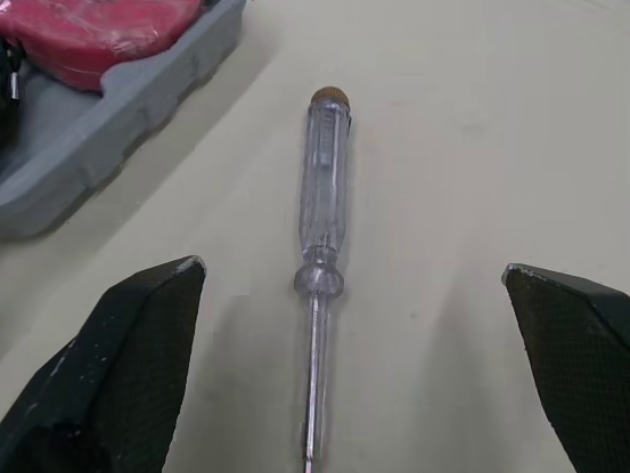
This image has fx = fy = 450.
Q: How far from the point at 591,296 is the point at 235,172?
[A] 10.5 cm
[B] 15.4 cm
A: A
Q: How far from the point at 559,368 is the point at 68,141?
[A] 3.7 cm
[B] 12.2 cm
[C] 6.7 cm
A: B
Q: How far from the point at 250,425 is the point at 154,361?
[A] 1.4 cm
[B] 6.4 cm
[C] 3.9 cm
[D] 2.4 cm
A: C
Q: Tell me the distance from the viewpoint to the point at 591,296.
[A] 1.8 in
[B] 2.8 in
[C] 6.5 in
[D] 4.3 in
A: B
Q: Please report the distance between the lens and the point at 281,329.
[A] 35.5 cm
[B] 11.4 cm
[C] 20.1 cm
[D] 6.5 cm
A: B
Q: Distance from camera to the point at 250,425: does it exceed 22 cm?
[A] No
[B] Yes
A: A
